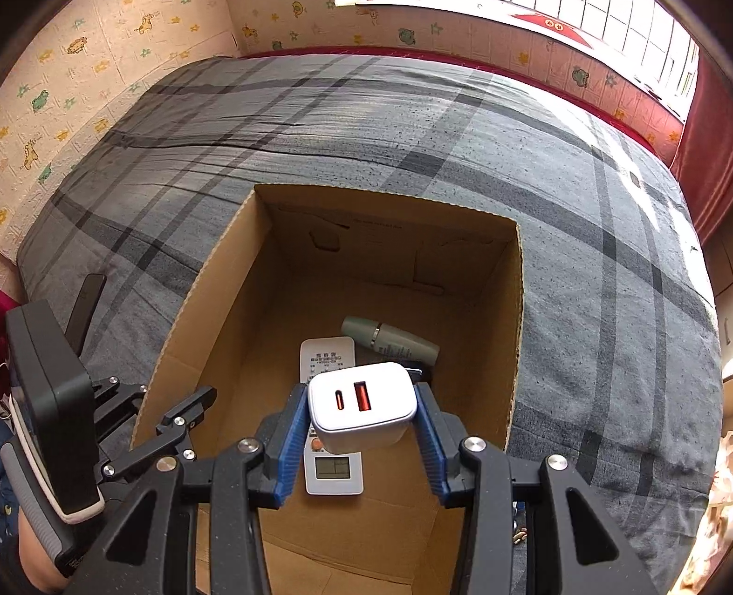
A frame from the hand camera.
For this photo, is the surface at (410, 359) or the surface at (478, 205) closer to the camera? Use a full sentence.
Between the surface at (410, 359) and the surface at (478, 205), the lens is nearest to the surface at (410, 359).

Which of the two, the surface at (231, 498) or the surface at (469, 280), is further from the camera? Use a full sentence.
Between the surface at (231, 498) and the surface at (469, 280), the more distant from the lens is the surface at (469, 280).

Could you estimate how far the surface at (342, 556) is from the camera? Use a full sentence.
As far as I can tell, the surface at (342, 556) is 168 mm from the camera.

